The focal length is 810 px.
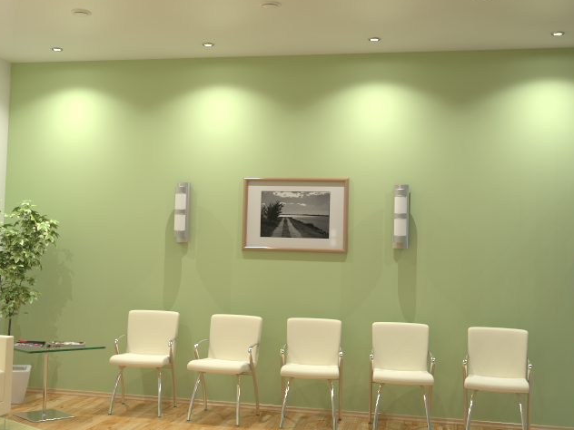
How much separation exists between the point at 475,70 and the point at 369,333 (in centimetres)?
257

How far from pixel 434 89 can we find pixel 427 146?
0.53m

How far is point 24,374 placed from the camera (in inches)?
286

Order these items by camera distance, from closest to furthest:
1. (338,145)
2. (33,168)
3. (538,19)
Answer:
(538,19) < (338,145) < (33,168)

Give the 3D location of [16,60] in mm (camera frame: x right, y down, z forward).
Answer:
(-2756, -1581, 8052)

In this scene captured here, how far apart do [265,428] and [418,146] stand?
285 centimetres

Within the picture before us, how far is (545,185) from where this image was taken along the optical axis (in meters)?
7.21

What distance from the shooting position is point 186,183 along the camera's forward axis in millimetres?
7742

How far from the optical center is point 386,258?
24.3 ft

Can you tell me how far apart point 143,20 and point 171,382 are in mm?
3410

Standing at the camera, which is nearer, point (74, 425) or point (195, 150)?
point (74, 425)

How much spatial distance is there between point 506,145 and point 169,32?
314cm

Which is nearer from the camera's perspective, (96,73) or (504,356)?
(504,356)

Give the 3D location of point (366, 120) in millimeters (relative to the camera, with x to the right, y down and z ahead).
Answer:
(733, -880, 7511)

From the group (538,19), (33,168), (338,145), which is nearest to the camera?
(538,19)

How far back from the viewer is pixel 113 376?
780 centimetres

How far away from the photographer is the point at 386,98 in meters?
7.49

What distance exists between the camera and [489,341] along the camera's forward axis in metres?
7.01

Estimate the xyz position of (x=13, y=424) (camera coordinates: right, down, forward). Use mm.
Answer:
(-493, 377, 1428)

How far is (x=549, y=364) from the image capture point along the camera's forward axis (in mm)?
7131

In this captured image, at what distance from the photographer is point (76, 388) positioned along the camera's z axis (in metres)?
7.86

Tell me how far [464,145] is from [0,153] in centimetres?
455

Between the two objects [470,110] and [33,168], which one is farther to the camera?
[33,168]
